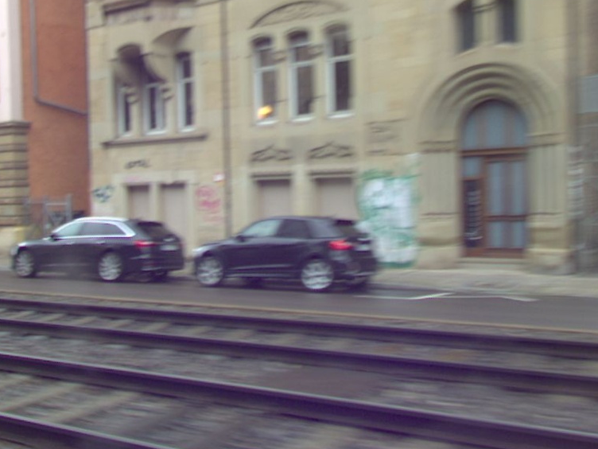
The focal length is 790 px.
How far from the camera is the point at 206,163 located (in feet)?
69.1

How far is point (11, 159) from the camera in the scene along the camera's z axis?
2523 cm

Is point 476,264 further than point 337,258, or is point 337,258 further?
point 476,264

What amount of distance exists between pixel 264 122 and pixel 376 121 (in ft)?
10.0

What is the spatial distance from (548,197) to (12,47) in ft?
57.1

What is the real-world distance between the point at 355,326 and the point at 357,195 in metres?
10.4

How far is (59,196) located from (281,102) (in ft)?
28.9

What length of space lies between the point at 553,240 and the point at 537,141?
2.01 meters

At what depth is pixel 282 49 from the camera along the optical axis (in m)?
19.6

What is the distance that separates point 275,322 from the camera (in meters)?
9.22

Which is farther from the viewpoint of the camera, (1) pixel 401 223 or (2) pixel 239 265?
(1) pixel 401 223

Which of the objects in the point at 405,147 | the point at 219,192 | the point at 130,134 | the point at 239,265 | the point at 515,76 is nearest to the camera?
the point at 239,265

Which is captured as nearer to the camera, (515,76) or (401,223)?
(515,76)

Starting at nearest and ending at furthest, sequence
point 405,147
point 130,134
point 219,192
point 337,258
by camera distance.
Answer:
point 337,258 < point 405,147 < point 219,192 < point 130,134

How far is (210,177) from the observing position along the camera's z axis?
21009 millimetres

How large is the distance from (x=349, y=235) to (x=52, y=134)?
1528cm

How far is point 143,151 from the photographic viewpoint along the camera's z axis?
22190mm

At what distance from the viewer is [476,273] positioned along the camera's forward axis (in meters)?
16.2

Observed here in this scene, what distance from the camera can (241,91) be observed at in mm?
20375

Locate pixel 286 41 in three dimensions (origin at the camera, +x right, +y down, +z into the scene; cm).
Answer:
(-32, -439, 1971)

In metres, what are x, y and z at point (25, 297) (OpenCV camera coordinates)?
(-4.04, 1.05, 11.36)

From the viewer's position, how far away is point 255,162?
20.3 m

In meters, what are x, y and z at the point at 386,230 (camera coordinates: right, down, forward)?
(1.95, 0.12, 18.50)
